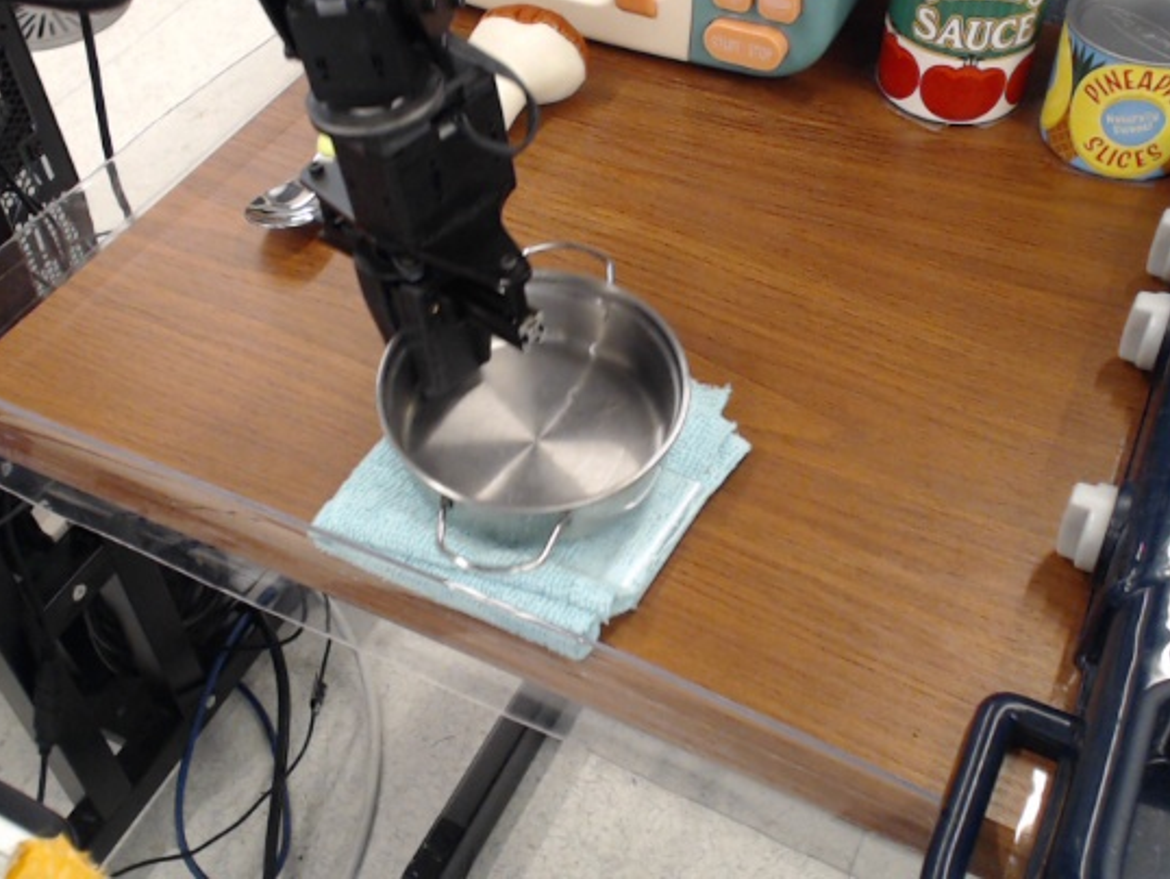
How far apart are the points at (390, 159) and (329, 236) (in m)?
0.080
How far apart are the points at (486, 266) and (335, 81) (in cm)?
6.7
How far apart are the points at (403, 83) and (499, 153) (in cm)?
4.9
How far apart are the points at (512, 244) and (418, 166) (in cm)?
3.6
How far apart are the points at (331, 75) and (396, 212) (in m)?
0.045
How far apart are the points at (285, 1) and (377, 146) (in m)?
0.046
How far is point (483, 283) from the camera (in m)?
0.410
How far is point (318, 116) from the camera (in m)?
0.373
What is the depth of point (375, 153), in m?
0.380
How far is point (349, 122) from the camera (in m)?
0.368
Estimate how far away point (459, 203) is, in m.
0.407
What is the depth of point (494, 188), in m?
0.416
